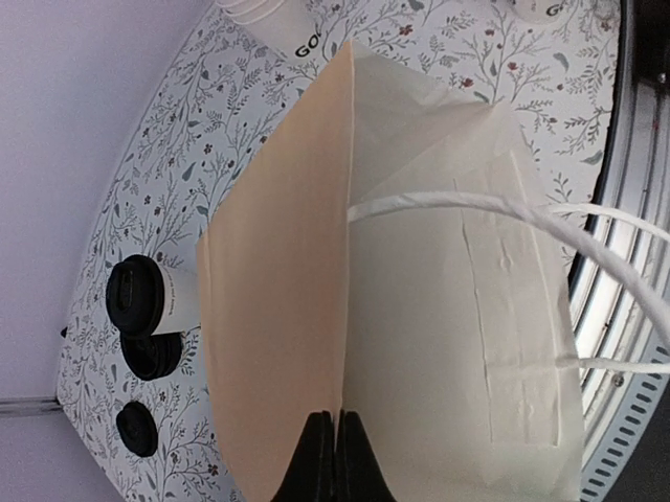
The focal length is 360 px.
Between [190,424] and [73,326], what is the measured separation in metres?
0.372

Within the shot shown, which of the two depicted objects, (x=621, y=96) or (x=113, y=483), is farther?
(x=113, y=483)

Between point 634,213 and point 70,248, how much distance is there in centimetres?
85.5

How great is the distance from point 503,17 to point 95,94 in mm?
651

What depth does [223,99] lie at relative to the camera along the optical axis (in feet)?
1.605

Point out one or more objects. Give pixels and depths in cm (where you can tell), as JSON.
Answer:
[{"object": "coffee", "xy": [147, 298], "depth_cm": 30.8}, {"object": "bag", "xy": [419, 314]}]

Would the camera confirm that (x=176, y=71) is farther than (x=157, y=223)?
Yes

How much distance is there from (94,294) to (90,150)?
0.872 feet

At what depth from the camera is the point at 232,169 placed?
1.471 feet

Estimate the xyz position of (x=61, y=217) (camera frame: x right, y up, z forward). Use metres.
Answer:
(-0.507, 0.054, 0.535)

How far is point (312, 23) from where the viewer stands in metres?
0.390

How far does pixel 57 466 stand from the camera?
0.462 meters

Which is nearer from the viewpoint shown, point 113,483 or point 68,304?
point 113,483

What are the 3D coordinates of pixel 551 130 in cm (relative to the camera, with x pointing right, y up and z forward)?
(21.6, 11.4, 29.4)

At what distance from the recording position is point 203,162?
0.477 m

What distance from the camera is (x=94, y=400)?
0.508 m

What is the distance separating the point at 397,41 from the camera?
385mm

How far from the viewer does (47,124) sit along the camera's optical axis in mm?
452
